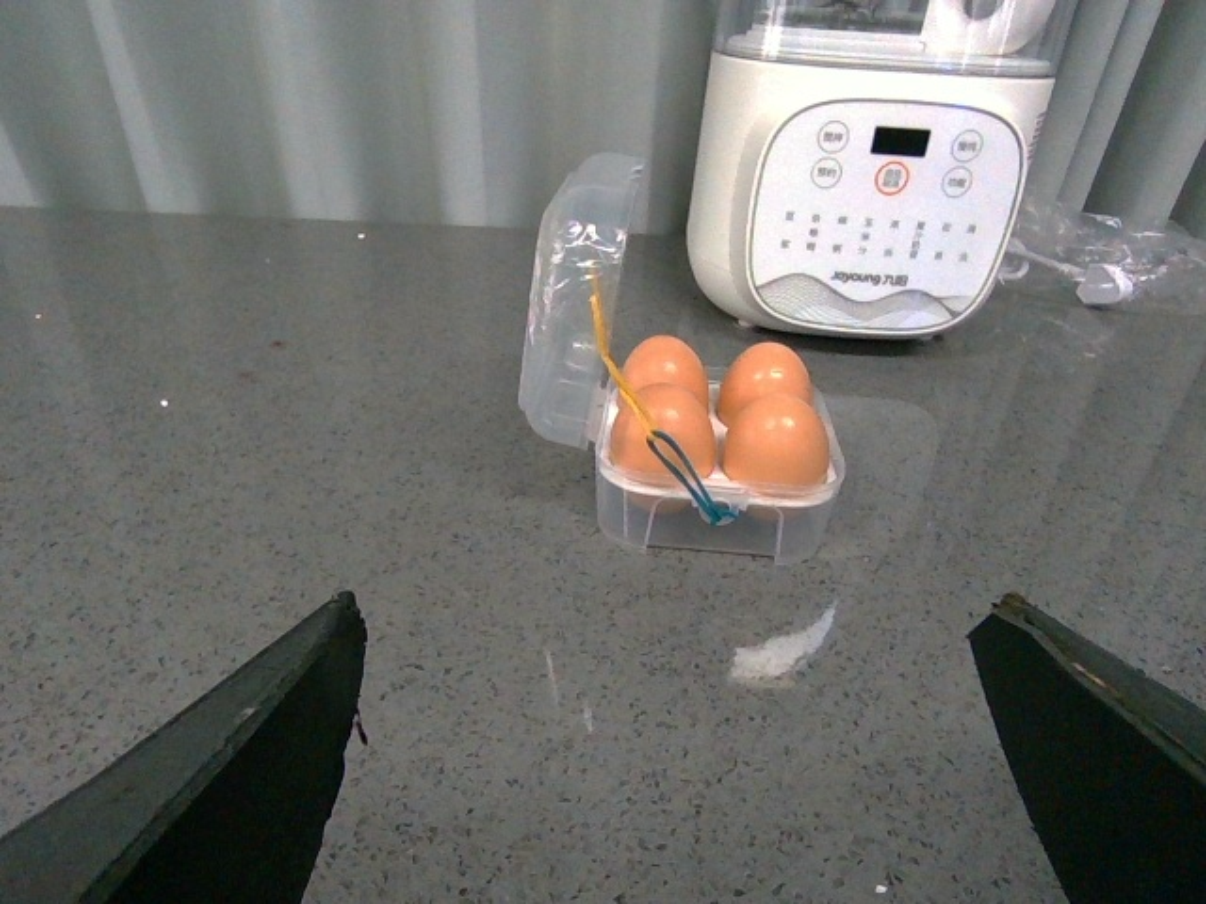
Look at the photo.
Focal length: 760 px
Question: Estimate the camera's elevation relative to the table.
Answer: The camera is at 19.4 cm.

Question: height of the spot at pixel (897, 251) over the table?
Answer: Its height is 7.4 cm.

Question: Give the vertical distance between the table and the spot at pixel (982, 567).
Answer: It's 0.0 cm up.

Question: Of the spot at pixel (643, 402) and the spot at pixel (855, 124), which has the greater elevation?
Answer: It's the spot at pixel (855, 124).

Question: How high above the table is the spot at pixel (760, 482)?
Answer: Its height is 3.6 cm.

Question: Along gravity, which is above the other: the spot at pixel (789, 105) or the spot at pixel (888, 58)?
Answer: It's the spot at pixel (888, 58).

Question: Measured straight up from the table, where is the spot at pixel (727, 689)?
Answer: Its height is 0.0 cm.

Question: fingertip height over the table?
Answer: The tips are 12.3 cm up.

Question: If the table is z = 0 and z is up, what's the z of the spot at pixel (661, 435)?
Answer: Its height is 5.7 cm.

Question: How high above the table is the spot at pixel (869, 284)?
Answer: Its height is 5.3 cm.

